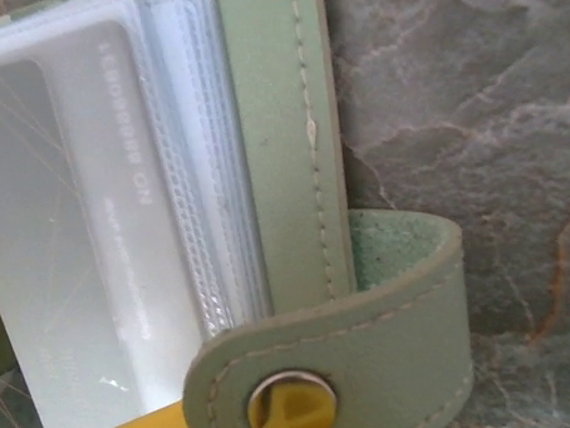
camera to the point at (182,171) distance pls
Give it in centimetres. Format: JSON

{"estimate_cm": 8.0}

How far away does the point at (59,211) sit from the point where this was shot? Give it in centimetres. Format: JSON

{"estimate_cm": 9.1}

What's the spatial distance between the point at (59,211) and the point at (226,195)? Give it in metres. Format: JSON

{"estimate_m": 0.035}

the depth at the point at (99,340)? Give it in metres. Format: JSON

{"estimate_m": 0.098}

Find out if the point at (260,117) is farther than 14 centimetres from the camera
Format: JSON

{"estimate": false}

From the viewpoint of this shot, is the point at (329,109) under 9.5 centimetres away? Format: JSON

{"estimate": true}

